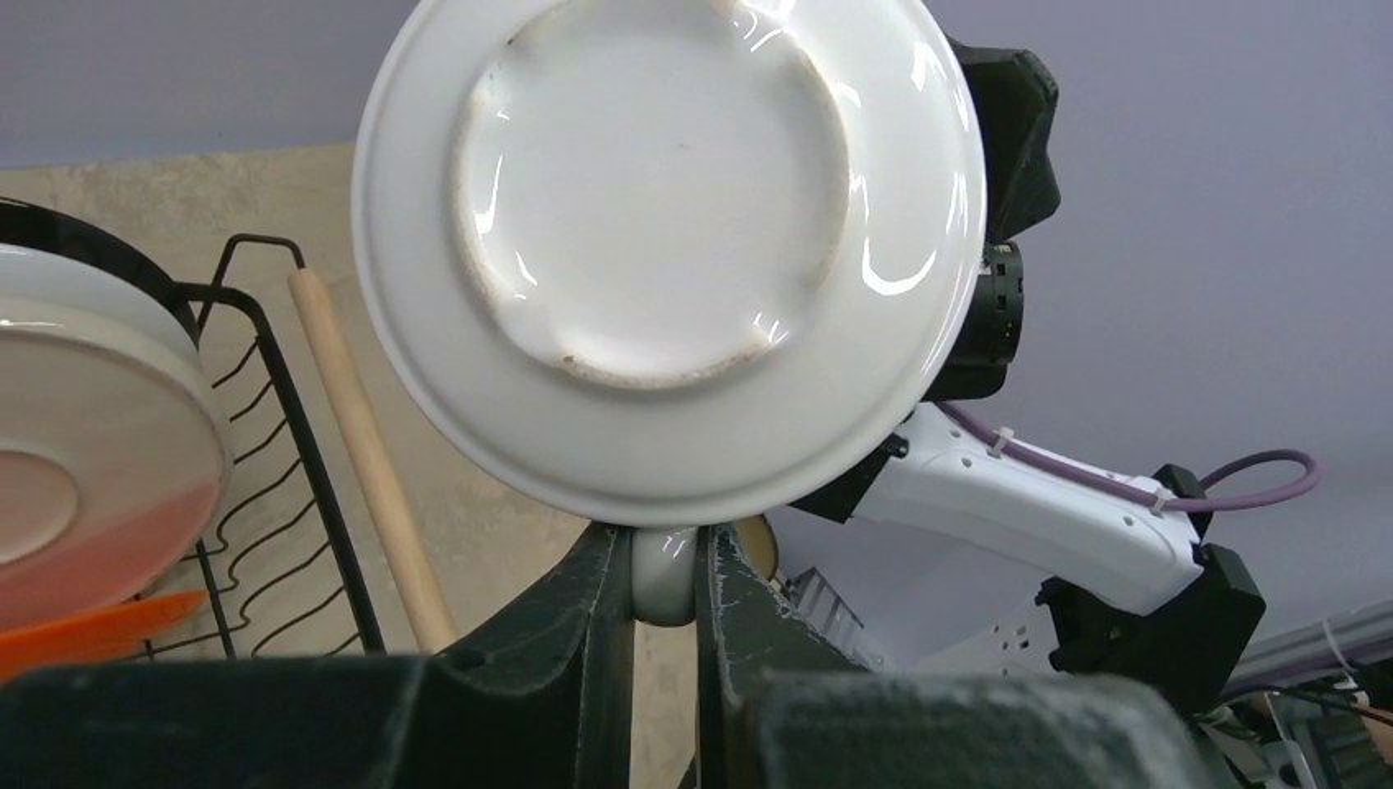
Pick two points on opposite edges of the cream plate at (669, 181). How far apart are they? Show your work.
True size ~ 10.1 cm
Edge pixels: (358, 263), (978, 263)
Apparent size = 978 - 358 = 620 px
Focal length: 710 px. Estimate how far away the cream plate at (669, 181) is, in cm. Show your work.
Distance from the camera = focal length * true size / apparent size = 710 * 10.1 / 620 = 11.6 cm
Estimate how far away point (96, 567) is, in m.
0.374
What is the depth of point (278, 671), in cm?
3.3
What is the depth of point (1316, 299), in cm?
57.7
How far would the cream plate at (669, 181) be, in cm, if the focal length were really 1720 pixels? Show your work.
Distance from the camera = focal length * true size / apparent size = 1720 * 10.1 / 620 = 28.0 cm
